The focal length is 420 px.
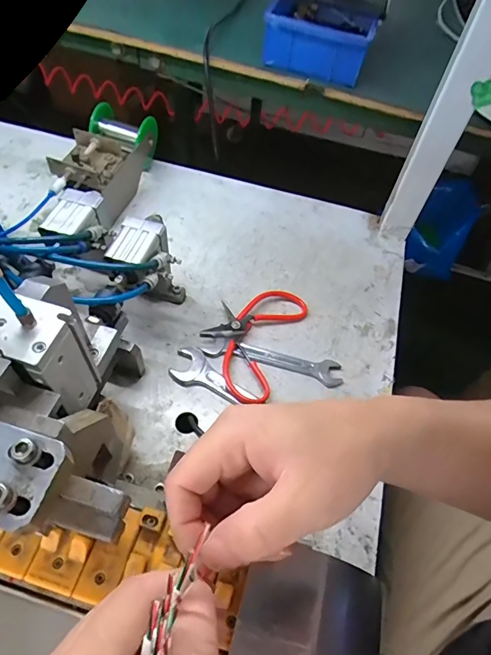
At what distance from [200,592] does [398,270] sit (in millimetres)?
494

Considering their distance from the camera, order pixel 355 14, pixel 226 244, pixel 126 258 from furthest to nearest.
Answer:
pixel 355 14 → pixel 226 244 → pixel 126 258

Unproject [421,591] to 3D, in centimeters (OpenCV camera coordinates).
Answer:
(18.0, 27.0, 43.2)

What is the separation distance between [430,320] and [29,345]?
159.8cm

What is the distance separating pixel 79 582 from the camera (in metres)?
0.234

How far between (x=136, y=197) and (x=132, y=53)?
21.8cm

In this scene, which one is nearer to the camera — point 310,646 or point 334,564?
point 310,646

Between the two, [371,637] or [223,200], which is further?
[223,200]

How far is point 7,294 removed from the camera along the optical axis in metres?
0.234

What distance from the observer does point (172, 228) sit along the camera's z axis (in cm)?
58.0

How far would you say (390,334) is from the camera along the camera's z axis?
0.512 m

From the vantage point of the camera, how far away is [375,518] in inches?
15.37

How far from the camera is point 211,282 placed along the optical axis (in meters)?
0.536

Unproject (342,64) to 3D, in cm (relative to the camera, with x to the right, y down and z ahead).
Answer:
(12.7, -34.2, 54.9)

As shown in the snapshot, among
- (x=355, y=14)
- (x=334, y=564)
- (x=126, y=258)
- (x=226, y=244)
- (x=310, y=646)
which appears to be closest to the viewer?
(x=310, y=646)

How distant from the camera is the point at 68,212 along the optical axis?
1.422 feet

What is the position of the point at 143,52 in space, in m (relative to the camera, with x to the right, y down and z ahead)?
(-0.151, -0.405, 0.622)

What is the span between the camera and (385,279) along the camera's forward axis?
560mm

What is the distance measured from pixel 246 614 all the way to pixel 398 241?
52.0 centimetres

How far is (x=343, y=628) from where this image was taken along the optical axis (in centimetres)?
23.2

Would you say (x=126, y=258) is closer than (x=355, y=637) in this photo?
No

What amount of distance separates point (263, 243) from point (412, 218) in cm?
21.1

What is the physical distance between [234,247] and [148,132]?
21.2cm
